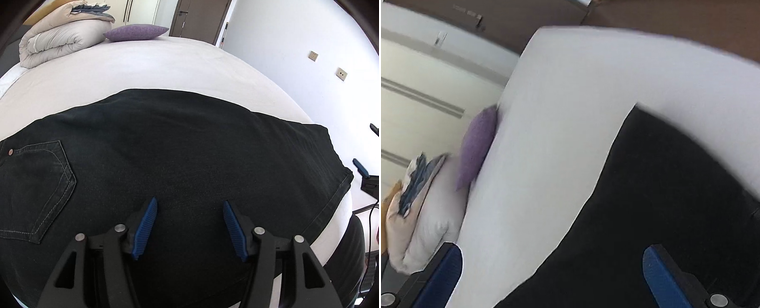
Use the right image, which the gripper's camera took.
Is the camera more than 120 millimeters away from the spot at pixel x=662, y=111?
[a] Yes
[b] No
[a]
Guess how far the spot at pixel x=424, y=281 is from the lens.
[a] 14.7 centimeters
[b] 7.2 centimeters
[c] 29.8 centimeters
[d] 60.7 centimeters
[b]
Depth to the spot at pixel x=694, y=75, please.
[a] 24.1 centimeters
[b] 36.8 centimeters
[a]
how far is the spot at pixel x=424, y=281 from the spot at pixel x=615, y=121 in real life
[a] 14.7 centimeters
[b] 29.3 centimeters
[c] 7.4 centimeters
[b]
